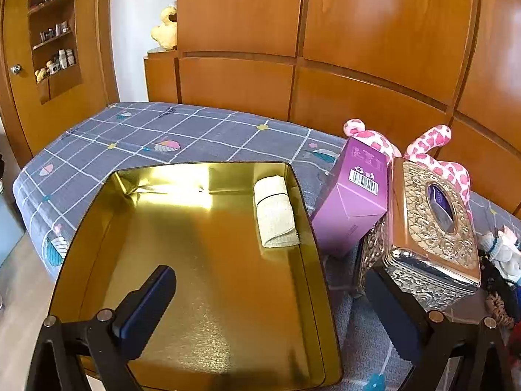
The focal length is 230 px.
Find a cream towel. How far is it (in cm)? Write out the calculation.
Position in the image: (272, 203)
Edge pixels: (256, 216), (292, 208)
Size in the image = √((292 − 256)² + (216 − 208)²) = 37 px
Physical size ≈ 4.6 cm
Distance from the camera = focal length × physical size / size in the image = 230 × 4.6 / 37 = 28.6 cm
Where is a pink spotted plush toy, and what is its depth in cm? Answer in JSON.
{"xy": [438, 136], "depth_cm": 28.7}
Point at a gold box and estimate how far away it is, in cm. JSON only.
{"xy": [423, 244], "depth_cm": 15.8}
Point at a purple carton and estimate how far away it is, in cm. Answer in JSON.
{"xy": [352, 199], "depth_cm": 21.2}
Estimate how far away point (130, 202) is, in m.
0.318
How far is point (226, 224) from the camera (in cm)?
29.7
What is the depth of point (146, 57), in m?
0.694
